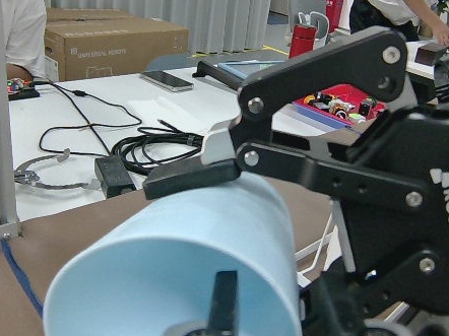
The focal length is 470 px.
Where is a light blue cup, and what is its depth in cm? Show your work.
Position in the image: (142, 282)
Opposite edges: (59, 272), (295, 272)
Apparent size = 295 - 59 = 236 px
Physical size ≈ 7.6 cm
Depth = focal length · physical size / apparent size = 470 · 7.6 / 236 = 15.1 cm
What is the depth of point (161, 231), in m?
0.137
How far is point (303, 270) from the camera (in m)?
0.572
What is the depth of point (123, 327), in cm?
16.7
